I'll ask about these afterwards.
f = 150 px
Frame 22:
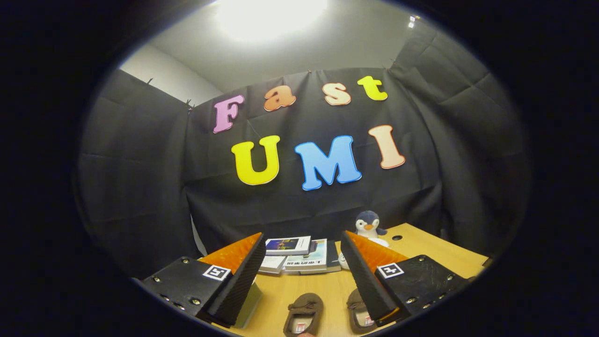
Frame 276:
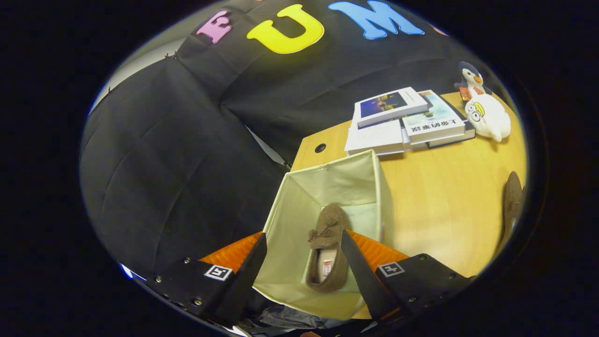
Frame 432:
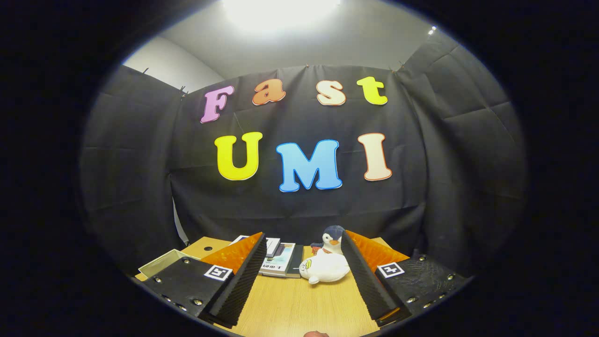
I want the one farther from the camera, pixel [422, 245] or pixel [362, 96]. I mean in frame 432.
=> Pixel [362, 96]
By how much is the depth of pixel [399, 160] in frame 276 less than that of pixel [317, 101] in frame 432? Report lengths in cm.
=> 50.5 centimetres
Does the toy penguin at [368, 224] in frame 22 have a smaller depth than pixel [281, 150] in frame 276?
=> Yep
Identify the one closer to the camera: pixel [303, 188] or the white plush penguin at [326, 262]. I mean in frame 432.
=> The white plush penguin at [326, 262]
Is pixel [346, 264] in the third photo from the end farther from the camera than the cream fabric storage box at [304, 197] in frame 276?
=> Yep
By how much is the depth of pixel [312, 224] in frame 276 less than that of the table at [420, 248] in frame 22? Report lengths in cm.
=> 6.7 centimetres
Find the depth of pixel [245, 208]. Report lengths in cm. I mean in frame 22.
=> 90.5 centimetres
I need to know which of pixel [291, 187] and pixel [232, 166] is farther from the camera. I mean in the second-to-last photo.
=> Pixel [232, 166]
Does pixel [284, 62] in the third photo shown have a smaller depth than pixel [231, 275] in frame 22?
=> Nope
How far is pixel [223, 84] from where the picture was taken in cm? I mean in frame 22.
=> 195.5 centimetres
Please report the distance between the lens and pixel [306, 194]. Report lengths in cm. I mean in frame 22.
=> 88.2 centimetres
